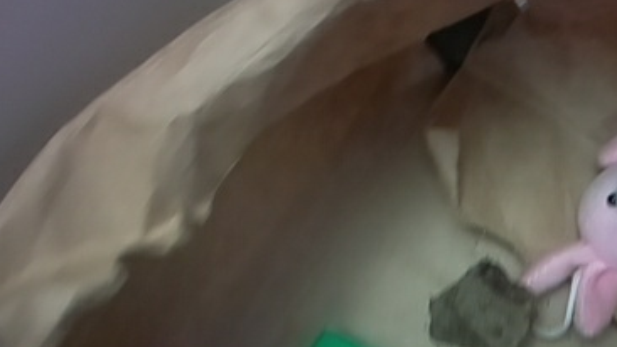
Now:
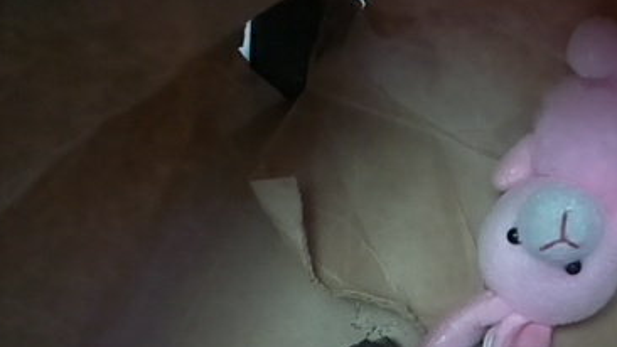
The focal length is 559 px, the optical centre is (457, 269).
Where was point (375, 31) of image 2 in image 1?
[528, 30]
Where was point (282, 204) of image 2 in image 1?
[445, 149]
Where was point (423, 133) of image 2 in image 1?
[548, 115]
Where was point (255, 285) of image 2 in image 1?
[400, 210]
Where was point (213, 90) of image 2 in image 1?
[396, 56]
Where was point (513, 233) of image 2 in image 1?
[613, 197]
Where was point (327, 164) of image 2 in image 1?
[472, 126]
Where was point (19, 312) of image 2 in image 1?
[244, 196]
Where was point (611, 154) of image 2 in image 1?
out of view
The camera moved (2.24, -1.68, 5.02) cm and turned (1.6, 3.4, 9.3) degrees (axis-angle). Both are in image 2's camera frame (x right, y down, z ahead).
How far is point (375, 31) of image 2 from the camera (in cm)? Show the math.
In image 1: (528, 30)
Lens distortion: small
Without the rotation = (528, 30) rotated by (-1.6, -3.4, -9.3) degrees = (456, 44)
Shift in x = 456 - 375 = 81 px
Pixels from centre = 456 - 457 = -1 px
Depth = (focal length * move right - pixels from centre * move ahead) / shift = (559 * 2.24 - (-1) * 5.02) / 81 = (1252.16 - (-5.02)) / 81 = 1257.18 / 81 = 15.5 cm
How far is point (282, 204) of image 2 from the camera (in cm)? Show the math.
In image 1: (445, 149)
Lens distortion: small
Without the rotation = (445, 149) rotated by (-1.6, -3.4, -9.3) degrees = (394, 171)
Shift in x = 394 - 282 = 112 px
Pixels from centre = 394 - 457 = -63 px
Depth = (focal length * move right - pixels from centre * move ahead) / shift = (559 * 2.24 - (-63) * 5.02) / 112 = (1252.16 - (-316.26)) / 112 = 1568.42 / 112 = 14.0 cm
